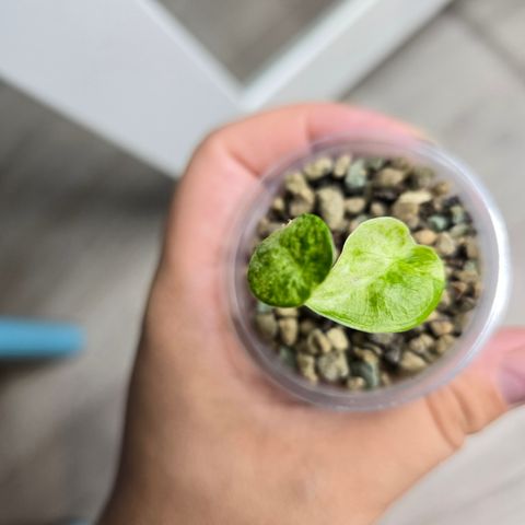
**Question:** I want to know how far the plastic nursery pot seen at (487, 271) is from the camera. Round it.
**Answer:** Roughly 0.29 metres

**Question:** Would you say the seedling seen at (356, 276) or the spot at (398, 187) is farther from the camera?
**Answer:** The spot at (398, 187)

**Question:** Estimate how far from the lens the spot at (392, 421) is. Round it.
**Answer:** Roughly 0.30 metres

